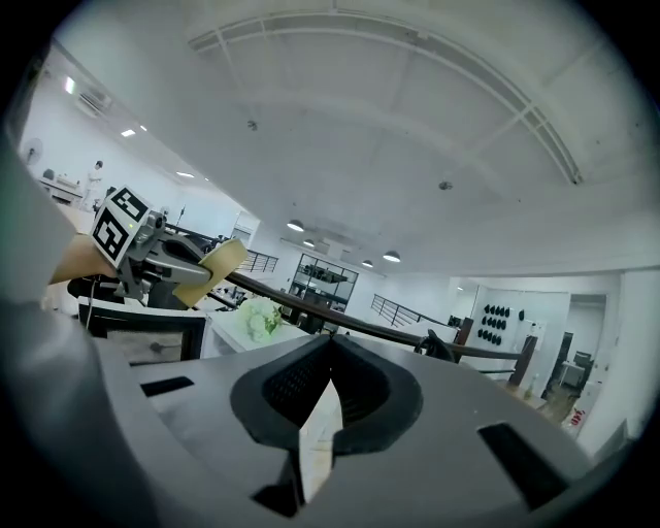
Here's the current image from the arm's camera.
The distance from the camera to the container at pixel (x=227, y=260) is 0.237m.
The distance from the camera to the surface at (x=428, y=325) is 2.644m.
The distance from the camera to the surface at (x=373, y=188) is 3.352m.
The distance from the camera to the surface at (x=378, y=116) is 1.754m.
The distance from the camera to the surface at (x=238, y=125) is 2.077m.
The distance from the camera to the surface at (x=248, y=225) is 6.102m.
